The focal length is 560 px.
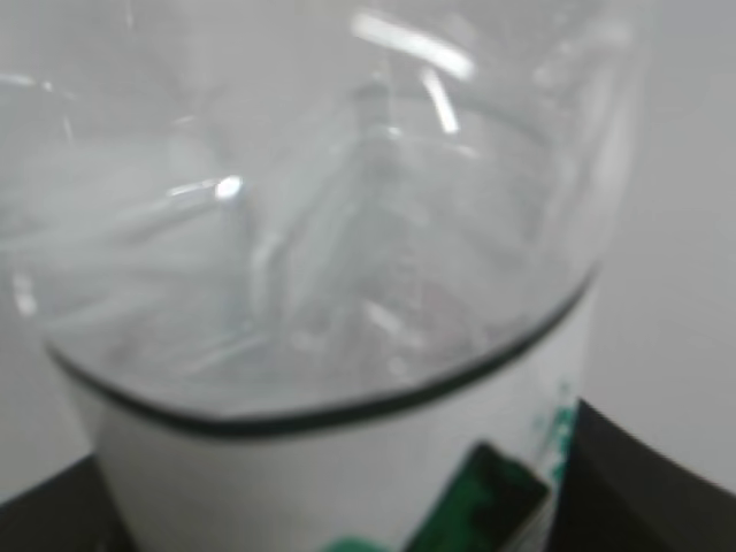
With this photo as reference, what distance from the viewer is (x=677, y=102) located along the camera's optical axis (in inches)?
13.01

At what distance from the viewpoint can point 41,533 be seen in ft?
0.20

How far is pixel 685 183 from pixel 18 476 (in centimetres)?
33.9

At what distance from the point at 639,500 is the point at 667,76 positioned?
327 millimetres

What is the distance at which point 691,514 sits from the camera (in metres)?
0.06

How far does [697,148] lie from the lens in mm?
325

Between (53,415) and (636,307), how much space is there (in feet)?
0.90

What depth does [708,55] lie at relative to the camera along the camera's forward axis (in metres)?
0.33

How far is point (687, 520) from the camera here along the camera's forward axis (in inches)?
2.50

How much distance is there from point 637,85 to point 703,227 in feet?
0.29

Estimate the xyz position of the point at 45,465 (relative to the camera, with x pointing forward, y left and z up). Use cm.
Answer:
(18.7, 10.7, -6.9)

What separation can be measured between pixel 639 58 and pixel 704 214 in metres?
0.10

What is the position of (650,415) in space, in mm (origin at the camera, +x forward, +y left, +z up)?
(294, -144, -83)

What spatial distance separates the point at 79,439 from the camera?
0.20 m

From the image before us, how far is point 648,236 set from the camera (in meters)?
0.31

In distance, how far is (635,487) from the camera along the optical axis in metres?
0.07

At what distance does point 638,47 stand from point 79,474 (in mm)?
356

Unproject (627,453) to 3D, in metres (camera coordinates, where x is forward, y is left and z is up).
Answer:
(0.076, -0.034, -0.026)
